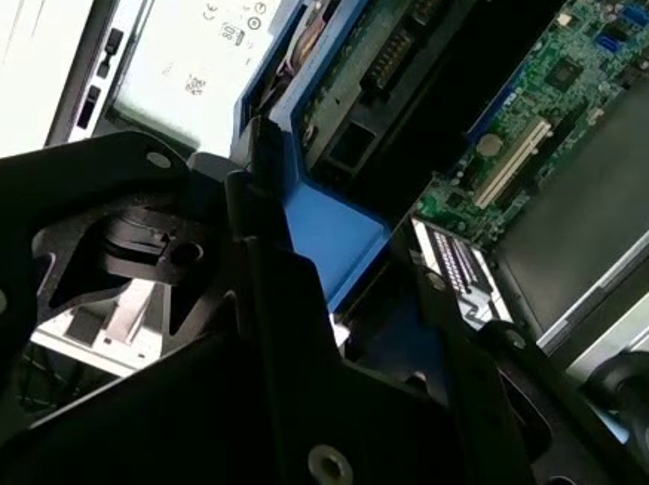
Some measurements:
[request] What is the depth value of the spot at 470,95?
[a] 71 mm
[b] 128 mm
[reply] [b]
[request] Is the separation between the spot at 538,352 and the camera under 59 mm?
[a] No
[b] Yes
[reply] [a]
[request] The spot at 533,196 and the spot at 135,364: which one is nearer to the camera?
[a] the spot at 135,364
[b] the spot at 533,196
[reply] [b]
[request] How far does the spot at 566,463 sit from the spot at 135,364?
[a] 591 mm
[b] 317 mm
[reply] [a]
